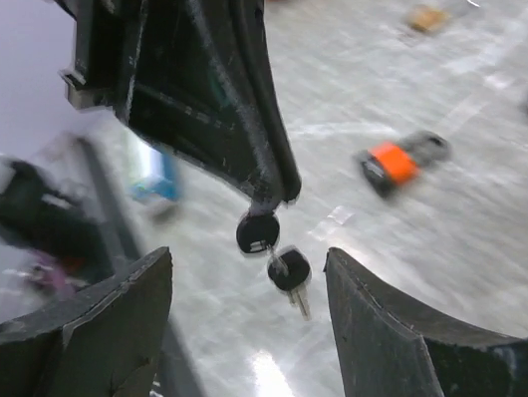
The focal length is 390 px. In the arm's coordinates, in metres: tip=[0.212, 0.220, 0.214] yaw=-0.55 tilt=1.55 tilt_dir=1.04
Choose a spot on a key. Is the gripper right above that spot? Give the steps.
Key: at (288, 270)
Going straight down, the gripper lands at: (377, 385)
Error right in the image ≈ -0.007 m
Error up in the image ≈ 0.023 m
Image right, in the arm's axes = (cos(yaw), sin(yaw)) = (cos(-0.55), sin(-0.55)) = (0.853, -0.523)
Image up, in the arm's axes = (-sin(yaw), cos(yaw)) = (0.523, 0.853)
Move = error right · image right + error up · image up = -0.007 · (0.853, -0.523) + 0.023 · (0.523, 0.853) = (0.006, 0.023) m
New position = tip + move = (0.212, 0.220) + (0.006, 0.023) = (0.218, 0.243) m
Length of the move = √(0.006² + 0.023²) = 0.024 m
Lined up (within 0.02 m)? 0.024 ≥ 0.02, so no
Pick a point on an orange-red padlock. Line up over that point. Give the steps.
Orange-red padlock: at (391, 163)
Going straight down, the gripper lands at: (377, 385)
Error right in the image ≈ 0.050 m
Error up in the image ≈ 0.189 m
Image right, in the arm's axes = (cos(yaw), sin(yaw)) = (cos(-0.55), sin(-0.55)) = (0.853, -0.523)
Image up, in the arm's axes = (-sin(yaw), cos(yaw)) = (0.523, 0.853)
Move = error right · image right + error up · image up = 0.050 · (0.853, -0.523) + 0.189 · (0.523, 0.853) = (0.141, 0.135) m
New position = tip + move = (0.212, 0.220) + (0.141, 0.135) = (0.353, 0.355) m
Length of the move = √(0.141² + 0.135²) = 0.195 m
Already lined up (within 0.02 m)? 0.195 ≥ 0.02, so no
